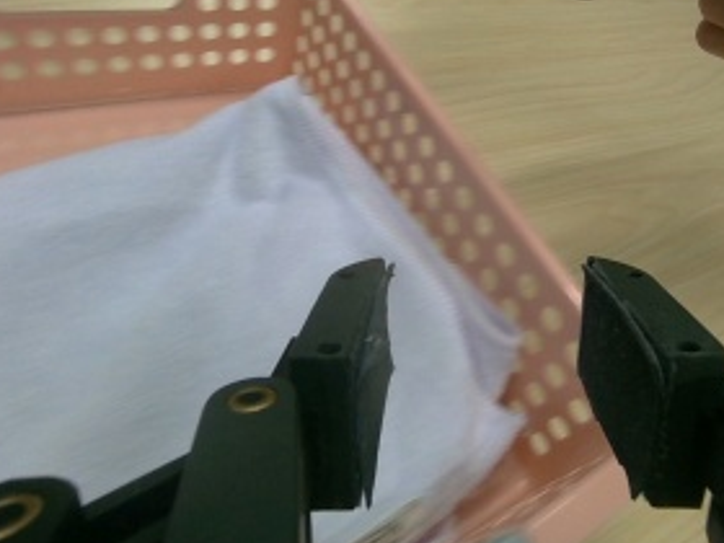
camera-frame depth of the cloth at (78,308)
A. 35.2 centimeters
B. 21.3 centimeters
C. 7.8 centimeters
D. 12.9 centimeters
B.
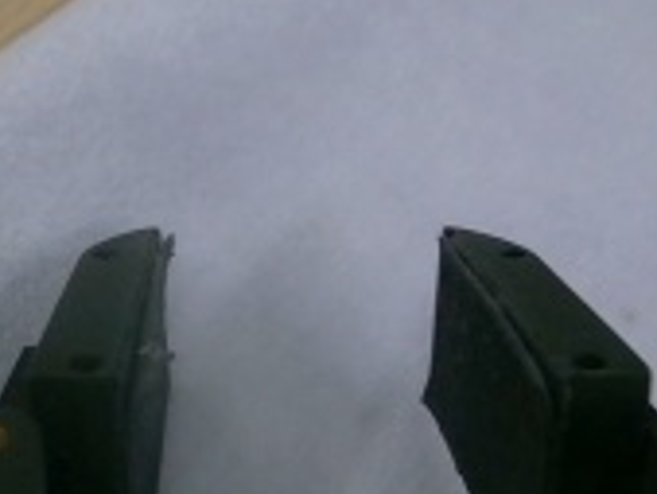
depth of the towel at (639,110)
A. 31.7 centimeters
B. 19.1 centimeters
B.
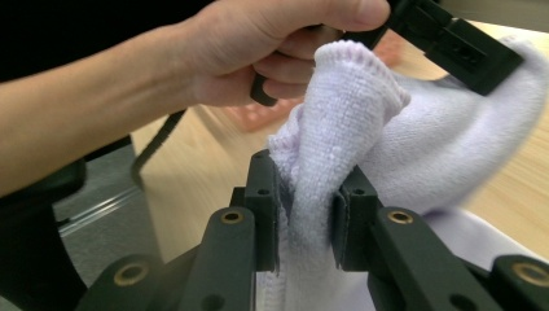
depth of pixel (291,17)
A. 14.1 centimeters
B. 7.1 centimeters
A.
